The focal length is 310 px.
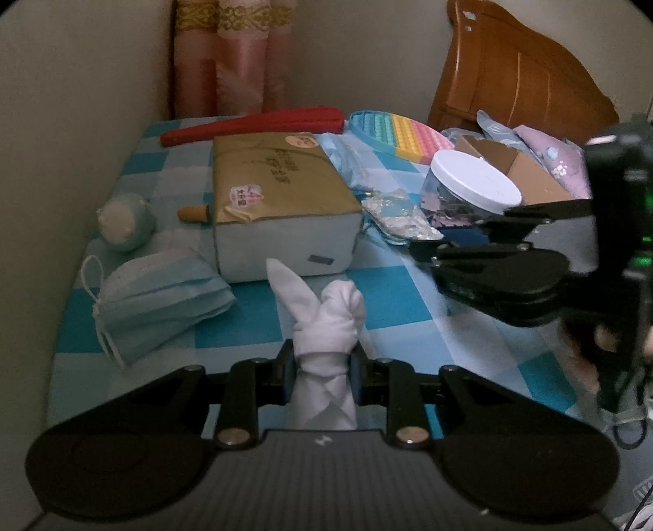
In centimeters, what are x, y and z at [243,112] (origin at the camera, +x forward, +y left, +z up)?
(48.6, 14.7, 29.3)

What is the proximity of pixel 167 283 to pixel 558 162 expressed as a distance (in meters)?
1.112

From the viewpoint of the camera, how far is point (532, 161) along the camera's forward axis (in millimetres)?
354

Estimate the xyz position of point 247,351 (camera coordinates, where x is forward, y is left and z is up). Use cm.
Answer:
(17.3, 4.5, -4.6)

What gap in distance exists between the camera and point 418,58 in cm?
94.9

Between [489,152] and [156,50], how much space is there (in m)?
0.542

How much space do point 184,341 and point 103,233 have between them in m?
0.106

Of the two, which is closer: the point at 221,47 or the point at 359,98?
the point at 221,47

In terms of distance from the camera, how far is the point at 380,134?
0.435m

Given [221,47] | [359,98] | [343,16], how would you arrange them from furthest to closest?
[359,98] > [343,16] > [221,47]

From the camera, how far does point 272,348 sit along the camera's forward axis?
17.8cm

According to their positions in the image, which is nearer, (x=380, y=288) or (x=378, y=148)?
(x=380, y=288)

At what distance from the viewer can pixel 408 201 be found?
0.270 meters

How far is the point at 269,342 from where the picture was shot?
0.180 meters

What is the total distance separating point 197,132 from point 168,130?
2.67 inches

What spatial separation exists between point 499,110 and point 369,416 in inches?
52.94

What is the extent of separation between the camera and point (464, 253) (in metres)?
0.162

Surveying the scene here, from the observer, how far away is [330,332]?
0.128m

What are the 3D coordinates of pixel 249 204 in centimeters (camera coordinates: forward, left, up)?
(17.3, 4.3, 4.1)

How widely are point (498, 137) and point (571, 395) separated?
1064mm

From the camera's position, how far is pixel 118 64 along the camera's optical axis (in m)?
0.218

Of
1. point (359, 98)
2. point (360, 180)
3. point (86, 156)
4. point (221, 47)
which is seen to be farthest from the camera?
point (359, 98)

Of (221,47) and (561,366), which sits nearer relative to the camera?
(561,366)
